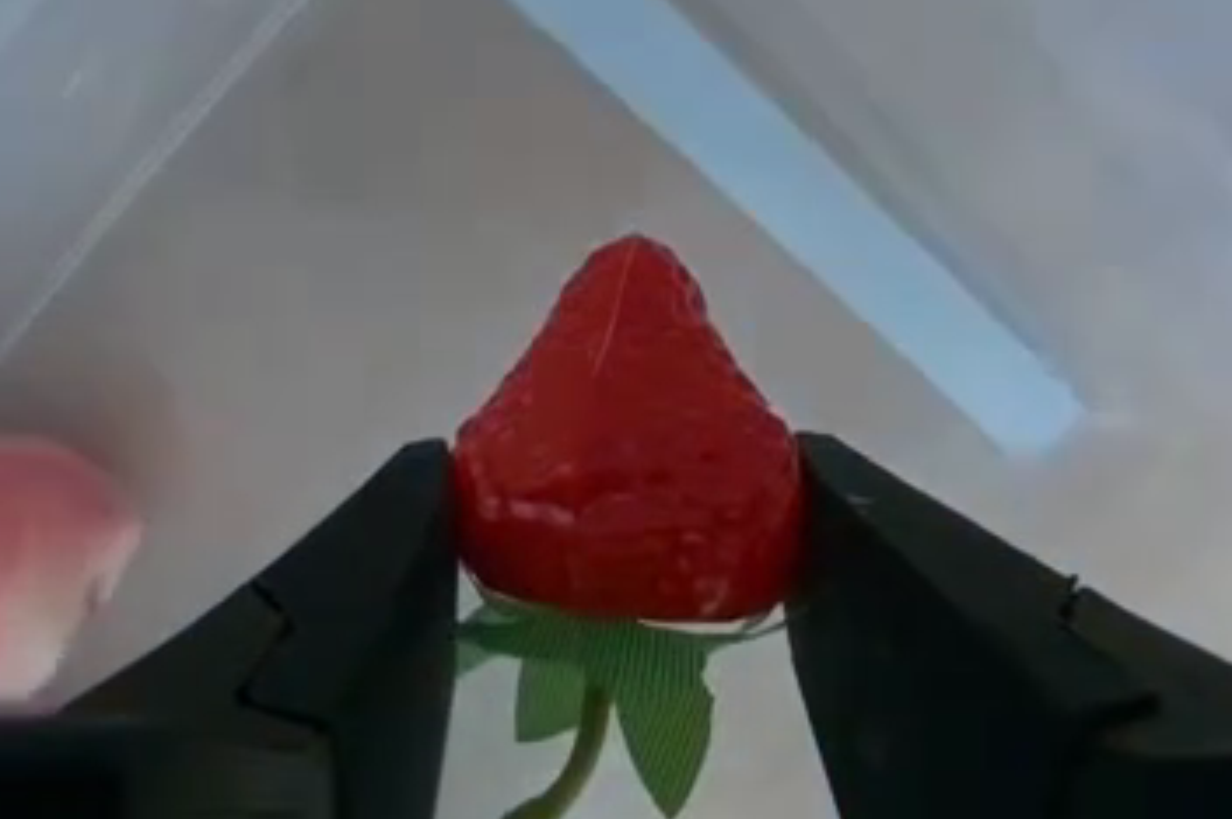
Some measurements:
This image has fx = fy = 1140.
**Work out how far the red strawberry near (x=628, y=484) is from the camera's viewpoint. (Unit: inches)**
3.6 in.

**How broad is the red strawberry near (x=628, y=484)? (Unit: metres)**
0.028 m.

